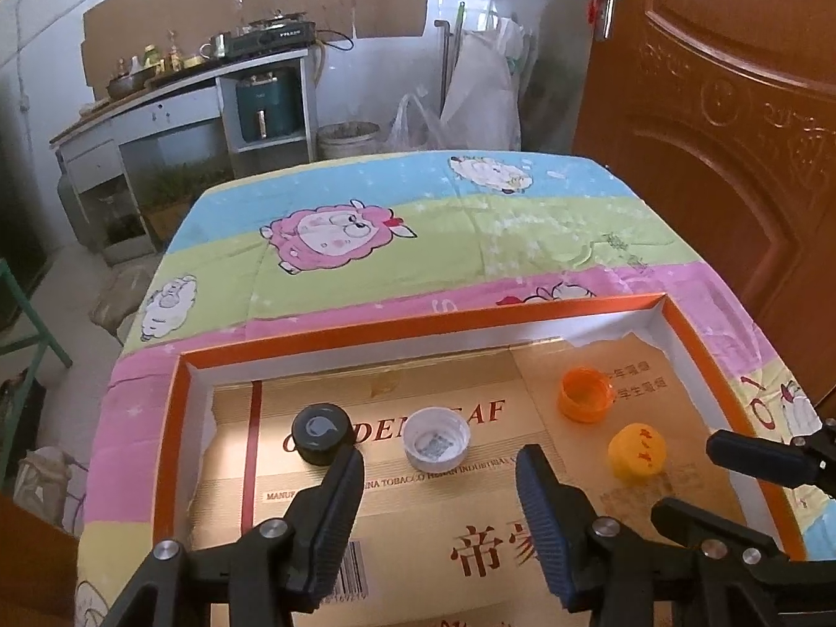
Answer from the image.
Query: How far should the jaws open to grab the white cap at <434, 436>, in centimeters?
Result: Something like 3.0 centimeters.
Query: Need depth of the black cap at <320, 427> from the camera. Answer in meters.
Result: 0.170 meters from the camera.
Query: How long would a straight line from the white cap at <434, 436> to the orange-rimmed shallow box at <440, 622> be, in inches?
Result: About 3.3 inches.
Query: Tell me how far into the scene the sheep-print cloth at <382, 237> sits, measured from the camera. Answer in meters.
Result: 0.300 meters, roughly.
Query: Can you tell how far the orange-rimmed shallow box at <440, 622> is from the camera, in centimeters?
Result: The orange-rimmed shallow box at <440, 622> sits about 12.7 centimeters away.
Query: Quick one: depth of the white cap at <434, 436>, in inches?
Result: That's 6.7 inches.
